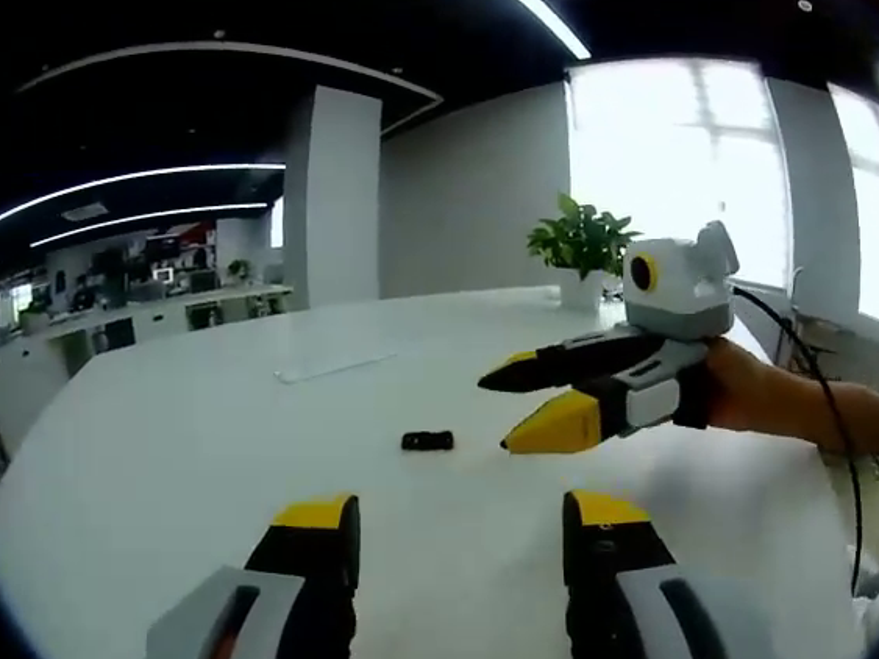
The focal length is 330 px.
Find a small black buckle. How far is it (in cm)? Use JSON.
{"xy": [427, 441], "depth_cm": 26.3}
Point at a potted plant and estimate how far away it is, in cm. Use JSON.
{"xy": [581, 244], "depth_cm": 92.8}
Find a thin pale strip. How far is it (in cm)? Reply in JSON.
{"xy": [334, 366], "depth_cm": 44.7}
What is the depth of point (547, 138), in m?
2.288
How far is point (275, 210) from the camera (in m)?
4.483
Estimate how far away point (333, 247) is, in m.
2.919
